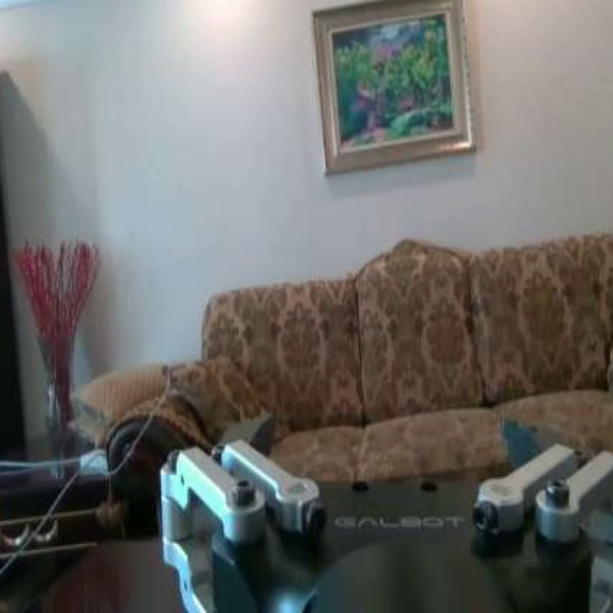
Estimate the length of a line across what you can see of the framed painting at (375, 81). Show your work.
True size ≈ 78.1 cm
Edges: (320, 86), (468, 75)
Apparent size = √((468 − 320)² + (86 − 75)²) = 148 px
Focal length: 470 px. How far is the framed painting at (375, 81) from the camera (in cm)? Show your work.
Distance = focal length × true size / apparent size = 470 × 78.1 / 148 = 248.0 cm
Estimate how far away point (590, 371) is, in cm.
201.7
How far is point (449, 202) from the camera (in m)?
2.460
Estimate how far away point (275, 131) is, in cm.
252.1
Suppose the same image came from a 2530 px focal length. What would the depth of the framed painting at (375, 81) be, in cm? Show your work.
Distance = focal length × true size / apparent size = 2530 × 78.1 / 148 = 1335.1 cm
